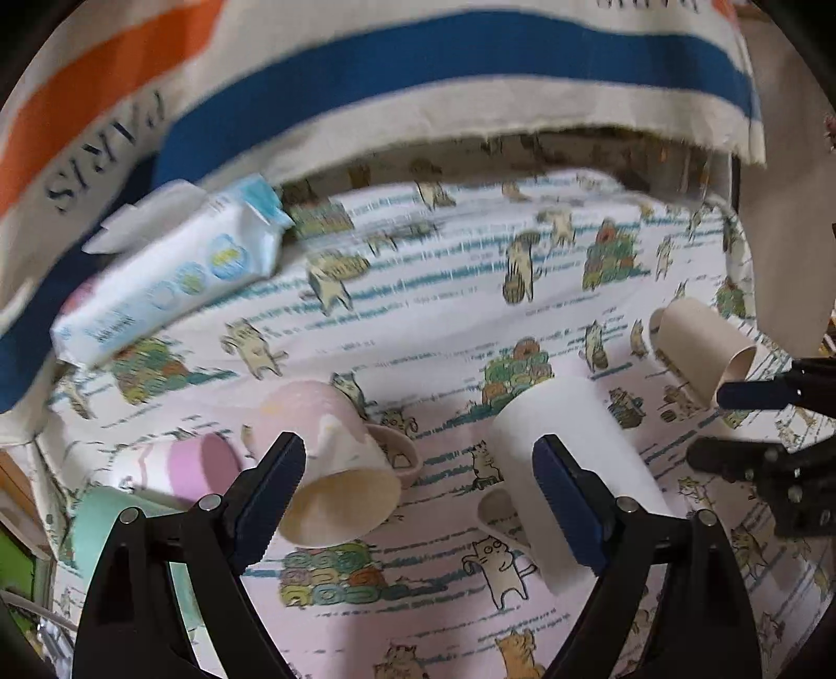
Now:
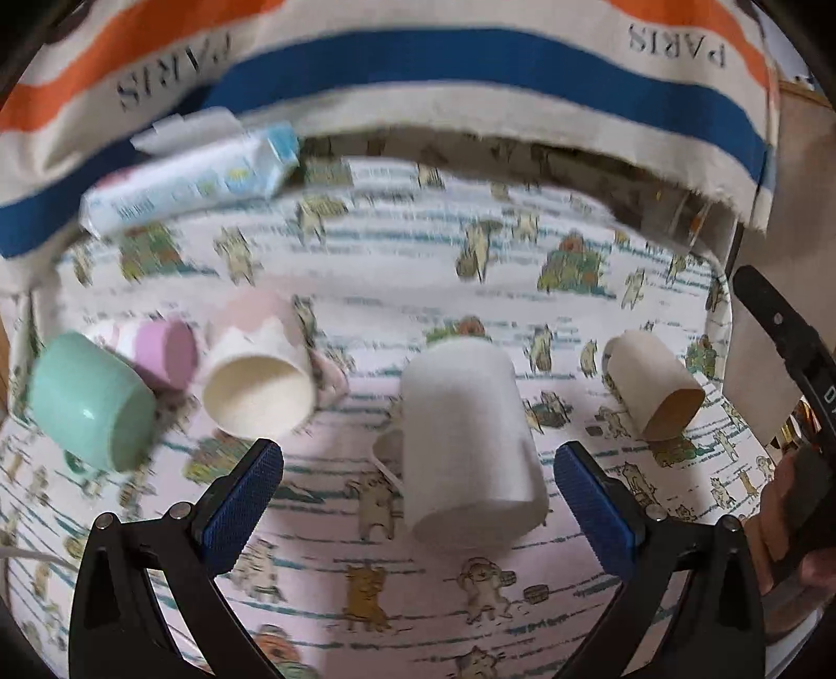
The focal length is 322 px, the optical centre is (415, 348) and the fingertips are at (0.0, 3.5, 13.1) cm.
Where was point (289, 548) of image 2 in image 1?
[430, 644]
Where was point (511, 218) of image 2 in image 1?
[546, 224]
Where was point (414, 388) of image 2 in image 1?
[510, 445]
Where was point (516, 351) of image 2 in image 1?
[572, 356]
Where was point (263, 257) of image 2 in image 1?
[284, 344]
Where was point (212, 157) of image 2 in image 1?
[186, 245]
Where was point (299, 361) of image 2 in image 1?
[374, 456]
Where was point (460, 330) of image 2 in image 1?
[516, 355]
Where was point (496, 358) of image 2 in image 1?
[584, 389]
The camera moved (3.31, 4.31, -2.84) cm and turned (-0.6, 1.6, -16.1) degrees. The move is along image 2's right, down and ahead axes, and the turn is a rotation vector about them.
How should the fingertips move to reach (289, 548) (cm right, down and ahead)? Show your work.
In image 1: (430, 644)
Lens distortion: too large to triangulate
Depth ≈ 15.4 cm
Right of the camera ≈ -7.5 cm
Down from the camera ≈ 11.9 cm
From the fingertips = (right, down, depth) − fingertips = (-7.5, 11.9, 15.4) − (0.0, 3.5, 13.1) = (-7.5, 8.4, 2.3) cm
Would the fingertips close on that exact spot? no
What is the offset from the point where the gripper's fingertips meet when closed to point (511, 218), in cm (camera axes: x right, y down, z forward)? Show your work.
In image 1: (546, 224)
Lens distortion: too large to triangulate
Depth ≈ 24.0 cm
Right of the camera ≈ 7.9 cm
Down from the camera ≈ -10.7 cm
From the fingertips = (right, down, depth) − fingertips = (7.9, -10.7, 24.0) − (0.0, 3.5, 13.1) = (7.9, -14.2, 10.9) cm
Would the fingertips close on that exact spot? no
